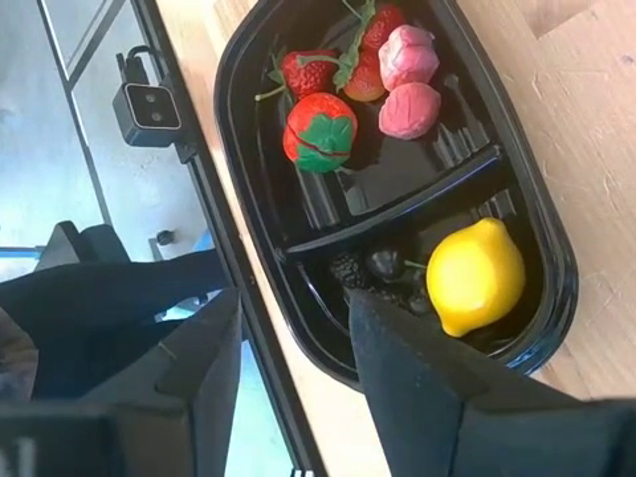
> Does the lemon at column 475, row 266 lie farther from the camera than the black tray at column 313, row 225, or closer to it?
Closer
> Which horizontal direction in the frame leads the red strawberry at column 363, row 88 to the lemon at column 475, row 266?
Right
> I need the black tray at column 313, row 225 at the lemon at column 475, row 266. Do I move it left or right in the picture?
Right
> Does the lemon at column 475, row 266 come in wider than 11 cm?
No
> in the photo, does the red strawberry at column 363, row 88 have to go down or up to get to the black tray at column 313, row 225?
Down
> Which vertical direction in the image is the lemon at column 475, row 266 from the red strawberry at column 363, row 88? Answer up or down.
Down
